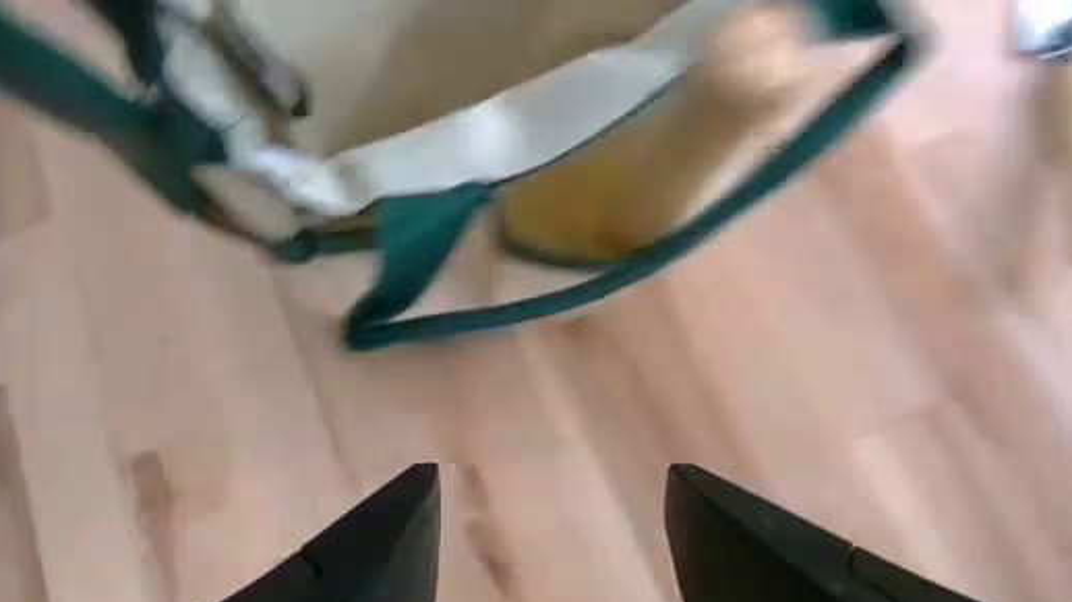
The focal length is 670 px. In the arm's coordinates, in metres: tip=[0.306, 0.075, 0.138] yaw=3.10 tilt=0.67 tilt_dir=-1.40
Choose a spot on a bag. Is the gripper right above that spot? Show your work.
Bag: pixel (338, 123)
Going straight down, the gripper lands at: (592, 534)
Error right in the picture ≈ -0.088 m
Error up in the picture ≈ 0.147 m
Picture right, in the arm's axes = (cos(yaw), sin(yaw)) = (cos(3.10), sin(3.10)) = (-0.999, 0.042)
Picture up, in the arm's axes = (-sin(yaw), cos(yaw)) = (-0.042, -0.999)
Move = error right · picture right + error up · picture up = -0.088 · (-0.999, 0.042) + 0.147 · (-0.042, -0.999) = (0.082, -0.151) m
New position = tip + move = (0.306, 0.075) + (0.082, -0.151) = (0.388, -0.076) m
Distance to move = √(0.082² + (-0.151)²) = 0.172 m
Lined up (within 0.02 m)? 0.172 ≥ 0.02, so no
